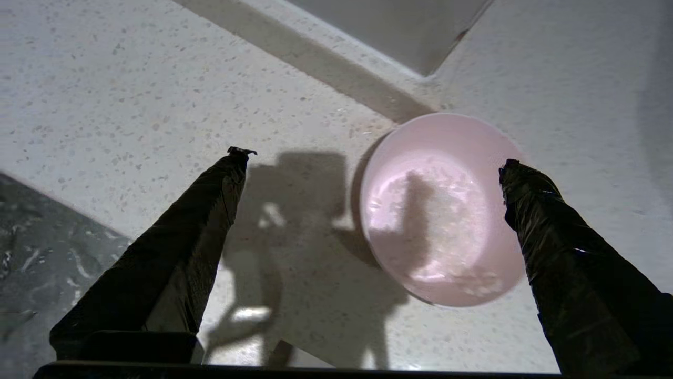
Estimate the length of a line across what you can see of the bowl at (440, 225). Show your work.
Real span ~ 12.8 cm
Endpoints: (439, 113), (442, 304)
Span in the image = sqrt((442 - 439)**2 + (304 - 113)**2) = 191 px
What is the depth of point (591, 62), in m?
0.344
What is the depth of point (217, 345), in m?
0.220
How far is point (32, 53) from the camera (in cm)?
23.4
